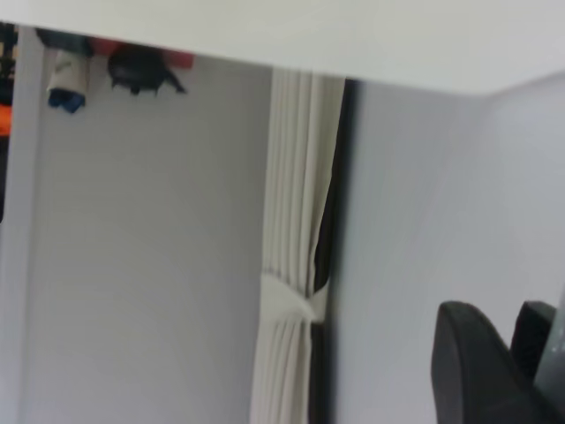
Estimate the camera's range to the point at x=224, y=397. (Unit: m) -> 1.413
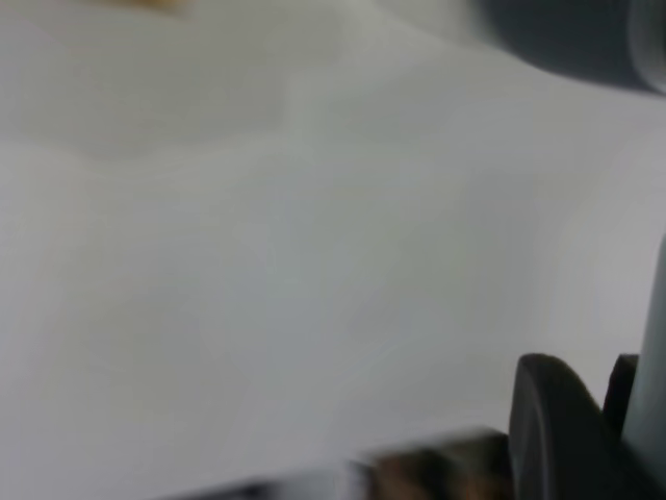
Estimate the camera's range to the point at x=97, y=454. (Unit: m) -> 0.297
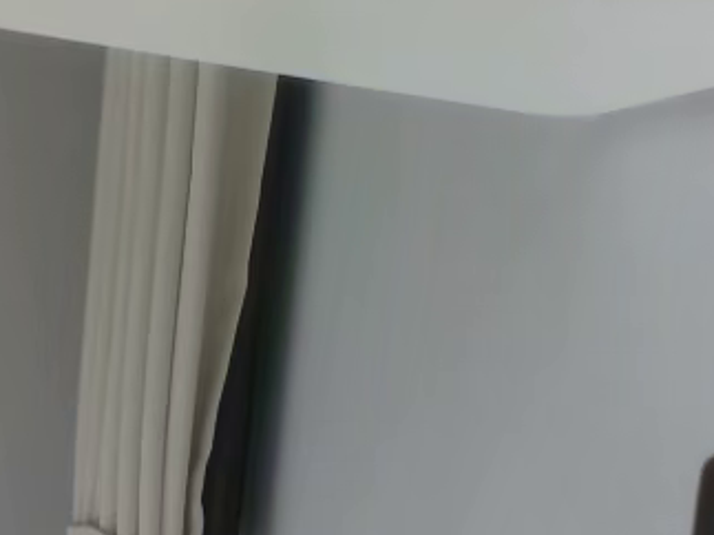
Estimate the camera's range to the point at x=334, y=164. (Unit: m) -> 1.059
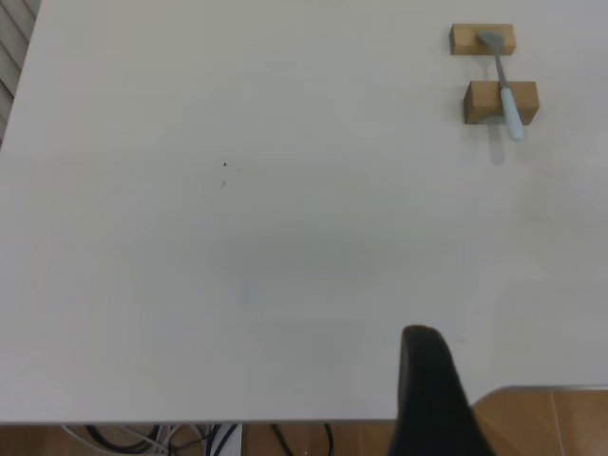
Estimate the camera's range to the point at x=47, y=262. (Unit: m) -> 0.514
